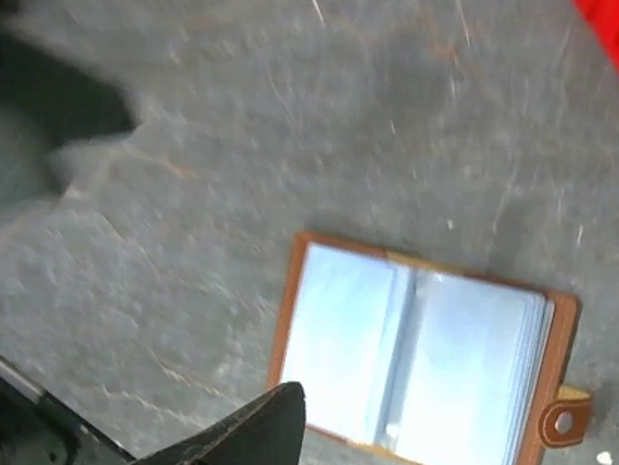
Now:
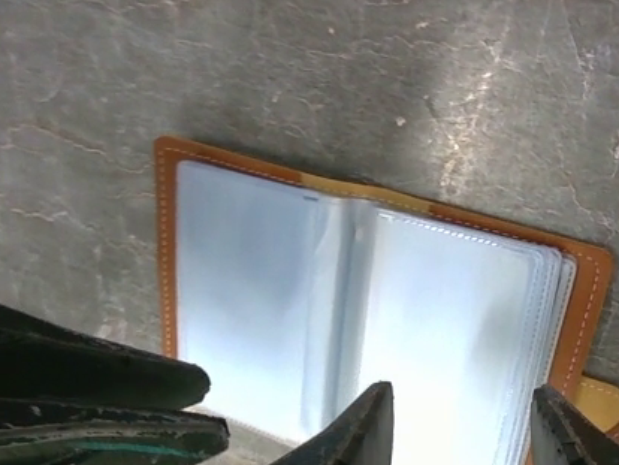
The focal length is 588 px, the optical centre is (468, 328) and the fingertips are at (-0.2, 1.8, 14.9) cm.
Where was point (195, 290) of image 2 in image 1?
[302, 333]
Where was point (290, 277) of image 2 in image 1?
[369, 321]
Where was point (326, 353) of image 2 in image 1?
[387, 373]
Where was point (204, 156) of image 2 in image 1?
[326, 242]
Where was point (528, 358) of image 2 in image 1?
[523, 371]
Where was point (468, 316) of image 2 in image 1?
[485, 342]
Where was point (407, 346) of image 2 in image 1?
[444, 365]
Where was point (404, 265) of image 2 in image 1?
[446, 310]
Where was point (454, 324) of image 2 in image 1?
[476, 349]
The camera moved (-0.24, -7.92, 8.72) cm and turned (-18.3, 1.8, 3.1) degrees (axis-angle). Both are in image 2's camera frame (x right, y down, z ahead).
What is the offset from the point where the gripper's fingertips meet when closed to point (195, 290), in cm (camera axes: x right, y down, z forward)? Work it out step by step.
Match in image 1: (302, 333)
Lens distortion: small
Corrected for the turn = (302, 333) rotated by (18.3, -1.8, -3.1) degrees = (268, 149)
Shift in y = 149 - 290 = -141 px
Pixels from centre = 149 - 328 = -179 px
Depth = (focal length * move down - pixels from centre * move ahead) / shift = (588 * (-7.92) - (-179) * 8.72) / (-141) = (-4656.96 - (-1560.88)) / (-141) = -3096.08 / (-141) = 22.0 cm
Right of the camera = (x - centre x) * depth / focal length = (195 - 468) * 22.0 / 588 = -10.2 cm
Down from the camera = (y - centre y) * depth / focal length = (290 - 328) * 22.0 / 588 = -1.4 cm
From the fingertips = (right, down, depth) - fingertips = (-10.2, -1.4, 22.0) - (-0.2, 1.8, 14.9) = (-10.0, -3.2, 7.1) cm
Between the fingers? no
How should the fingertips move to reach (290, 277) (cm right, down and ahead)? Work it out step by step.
Match in image 1: (369, 321)
Lens distortion: small
Corrected for the turn = (369, 321) rotated by (18.3, -1.8, -3.1) degrees = (338, 132)
Shift in y = 132 - 277 = -145 px
Pixels from centre = 132 - 328 = -196 px
Depth = (focal length * move down - pixels from centre * move ahead) / shift = (588 * (-7.92) - (-196) * 8.72) / (-145) = (-4656.96 - (-1709.12)) / (-145) = -2947.84 / (-145) = 20.3 cm
Right of the camera = (x - centre x) * depth / focal length = (290 - 468) * 20.3 / 588 = -6.1 cm
Down from the camera = (y - centre y) * depth / focal length = (277 - 328) * 20.3 / 588 = -1.8 cm
From the fingertips = (right, down, depth) - fingertips = (-6.1, -1.8, 20.3) - (-0.2, 1.8, 14.9) = (-5.9, -3.6, 5.4) cm
Between the fingers? no
